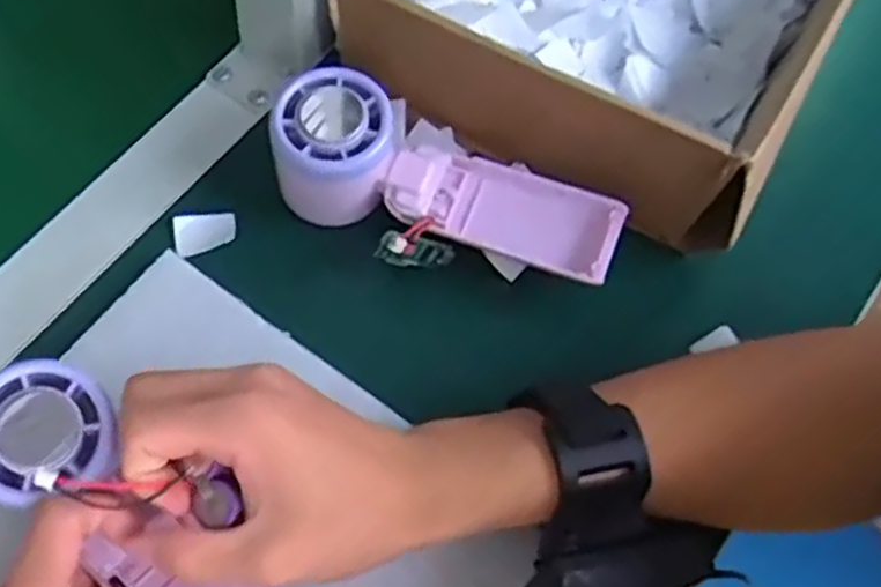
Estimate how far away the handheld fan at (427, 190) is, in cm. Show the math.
Edge pixels: (271, 114), (604, 282)
Physical size ~ 17.4 cm
Size in the image = sqrt((604 - 271)**2 + (282 - 114)**2) = 373 px
Focal length ~ 850 px
Depth = focal length * physical size / size in the image = 850 * 17.4 / 373 = 39.7 cm
